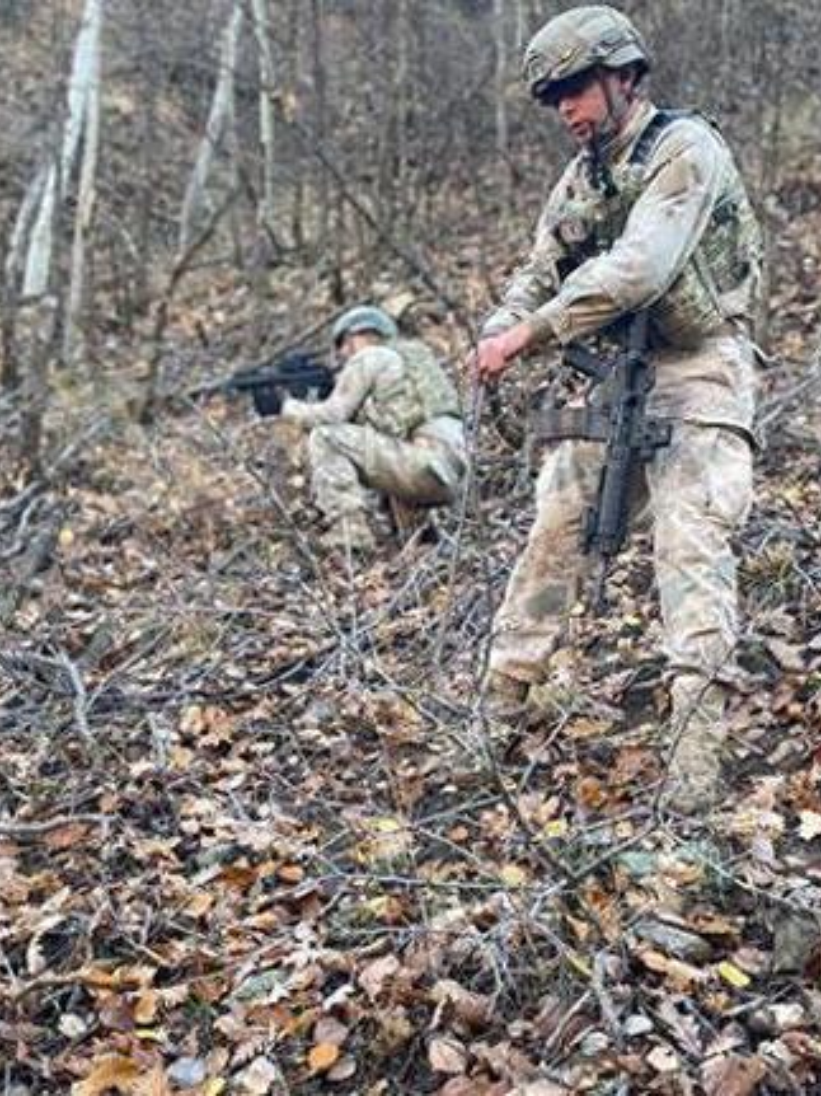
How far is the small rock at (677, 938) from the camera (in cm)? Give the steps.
Edges: (633, 926), (712, 955)
Real size ≈ 18.1 cm
Apparent size = √((712 - 633)² + (955 - 926)²) = 84 px
Focal length ≈ 1620 px
Depth = focal length · real size / apparent size = 1620 · 18.1 / 84 = 349.1 cm
